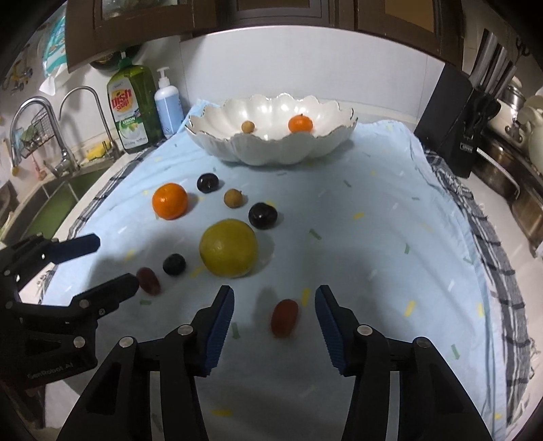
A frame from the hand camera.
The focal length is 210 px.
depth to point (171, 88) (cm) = 34.7
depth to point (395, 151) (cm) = 33.7
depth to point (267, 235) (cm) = 20.4
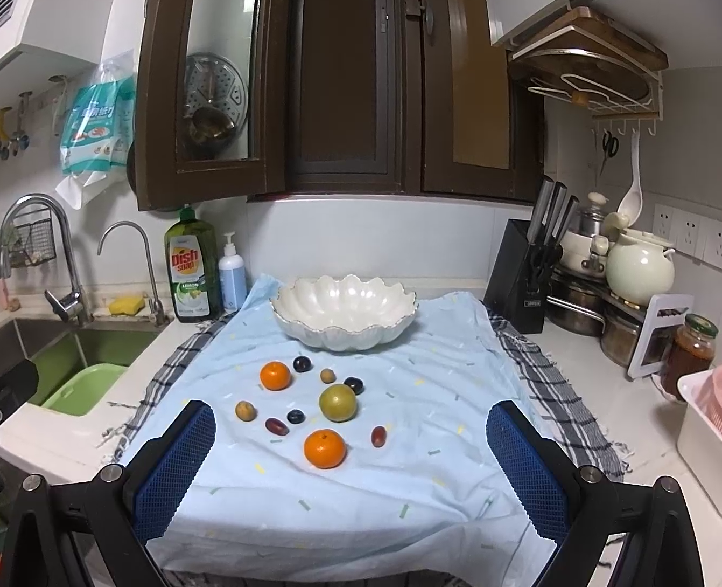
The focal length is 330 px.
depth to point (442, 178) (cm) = 78.2
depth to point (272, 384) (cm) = 45.7
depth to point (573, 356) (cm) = 56.0
